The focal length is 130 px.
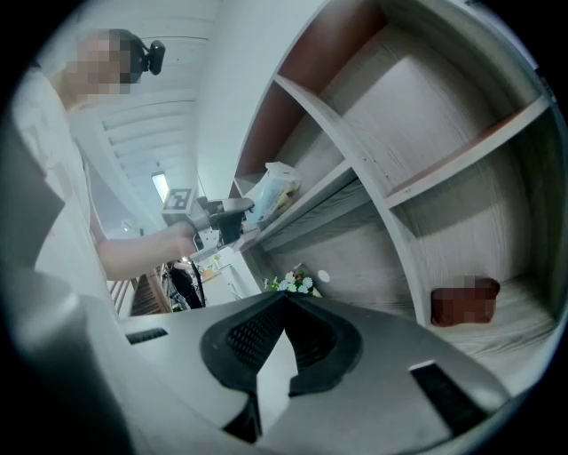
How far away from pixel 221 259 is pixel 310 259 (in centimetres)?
195.8

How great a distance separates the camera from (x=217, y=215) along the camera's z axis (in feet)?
0.858

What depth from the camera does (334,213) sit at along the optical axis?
0.324 metres

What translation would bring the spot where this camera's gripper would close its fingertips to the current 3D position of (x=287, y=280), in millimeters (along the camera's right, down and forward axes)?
(19, 139, 336)

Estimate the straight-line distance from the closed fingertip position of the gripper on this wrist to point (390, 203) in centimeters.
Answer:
15.0

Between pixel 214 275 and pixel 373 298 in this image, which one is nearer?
pixel 373 298

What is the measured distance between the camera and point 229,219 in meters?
0.292

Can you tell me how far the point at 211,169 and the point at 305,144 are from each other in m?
1.082

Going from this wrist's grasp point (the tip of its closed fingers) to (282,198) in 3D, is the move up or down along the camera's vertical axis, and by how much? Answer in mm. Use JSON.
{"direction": "up", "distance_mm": 109}

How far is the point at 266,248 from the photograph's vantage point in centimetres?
67.7

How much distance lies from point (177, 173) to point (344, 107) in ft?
8.952

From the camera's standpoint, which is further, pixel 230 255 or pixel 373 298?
pixel 230 255

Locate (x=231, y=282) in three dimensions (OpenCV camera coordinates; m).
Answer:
(-1.018, 1.099, 2.350)

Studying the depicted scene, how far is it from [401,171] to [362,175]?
0.462 ft

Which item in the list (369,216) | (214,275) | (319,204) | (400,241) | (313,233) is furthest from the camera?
(214,275)

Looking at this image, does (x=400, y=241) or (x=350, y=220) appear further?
(x=350, y=220)

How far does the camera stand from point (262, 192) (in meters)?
0.271

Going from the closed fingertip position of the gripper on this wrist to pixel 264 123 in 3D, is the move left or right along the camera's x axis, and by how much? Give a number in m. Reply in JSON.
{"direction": "left", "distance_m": 0.040}

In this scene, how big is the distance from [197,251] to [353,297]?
44.6 centimetres

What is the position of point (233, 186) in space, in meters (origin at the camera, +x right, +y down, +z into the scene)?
(-0.184, -0.140, 0.459)

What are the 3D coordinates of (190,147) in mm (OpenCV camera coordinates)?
(-1473, -1202, 1674)

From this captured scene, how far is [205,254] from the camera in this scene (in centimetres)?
23.4

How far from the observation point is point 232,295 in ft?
4.647

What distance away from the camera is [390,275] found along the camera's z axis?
0.261m

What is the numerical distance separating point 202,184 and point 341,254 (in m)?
1.869

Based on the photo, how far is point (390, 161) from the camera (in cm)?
20.2

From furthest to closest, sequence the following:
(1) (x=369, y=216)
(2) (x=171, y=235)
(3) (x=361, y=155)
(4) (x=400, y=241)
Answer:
1. (1) (x=369, y=216)
2. (2) (x=171, y=235)
3. (3) (x=361, y=155)
4. (4) (x=400, y=241)
